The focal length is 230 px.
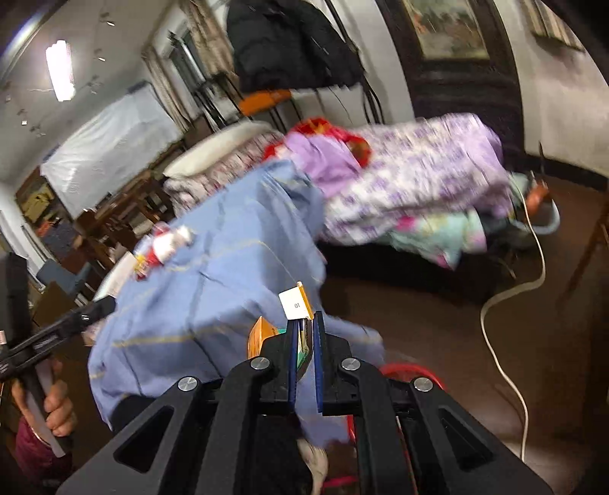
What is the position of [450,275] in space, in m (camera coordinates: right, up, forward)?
(0.507, -0.056, 0.707)

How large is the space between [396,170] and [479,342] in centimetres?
54.9

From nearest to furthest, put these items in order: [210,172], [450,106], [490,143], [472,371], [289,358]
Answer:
[289,358] < [490,143] < [472,371] < [450,106] < [210,172]

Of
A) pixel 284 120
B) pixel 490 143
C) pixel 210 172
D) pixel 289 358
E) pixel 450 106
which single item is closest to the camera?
pixel 289 358

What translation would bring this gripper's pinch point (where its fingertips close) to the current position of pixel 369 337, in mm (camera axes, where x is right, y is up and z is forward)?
(114, -104, 265)

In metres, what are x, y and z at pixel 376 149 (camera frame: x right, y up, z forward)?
(0.295, 0.462, 0.876)

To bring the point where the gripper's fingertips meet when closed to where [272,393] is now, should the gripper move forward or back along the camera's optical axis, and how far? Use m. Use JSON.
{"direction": "back", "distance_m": 0.064}

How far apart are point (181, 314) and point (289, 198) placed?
43.9cm

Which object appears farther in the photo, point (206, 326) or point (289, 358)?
point (206, 326)

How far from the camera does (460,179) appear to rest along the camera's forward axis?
0.410 m

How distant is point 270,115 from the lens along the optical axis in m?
1.666

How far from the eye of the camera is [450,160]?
428 mm

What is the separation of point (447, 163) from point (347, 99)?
113.9 centimetres

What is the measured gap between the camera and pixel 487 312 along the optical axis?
1.824 ft

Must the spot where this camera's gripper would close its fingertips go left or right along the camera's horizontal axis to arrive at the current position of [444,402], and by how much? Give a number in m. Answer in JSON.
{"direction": "right", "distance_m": 0.040}

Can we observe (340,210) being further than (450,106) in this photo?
No

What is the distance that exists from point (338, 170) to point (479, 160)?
414 millimetres

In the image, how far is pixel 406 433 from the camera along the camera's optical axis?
0.049 metres

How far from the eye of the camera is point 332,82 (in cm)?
90.8

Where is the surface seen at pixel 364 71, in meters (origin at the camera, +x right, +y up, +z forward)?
(0.311, 0.997, 0.919)

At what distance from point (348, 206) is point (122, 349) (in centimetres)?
62.8

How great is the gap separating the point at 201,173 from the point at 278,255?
103.8cm

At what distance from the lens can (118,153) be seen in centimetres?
215.3

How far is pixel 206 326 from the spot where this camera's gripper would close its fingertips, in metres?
0.202

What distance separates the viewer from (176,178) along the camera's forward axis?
1.182m

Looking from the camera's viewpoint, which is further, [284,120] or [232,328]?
[284,120]

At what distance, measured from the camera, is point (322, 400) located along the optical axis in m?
0.061
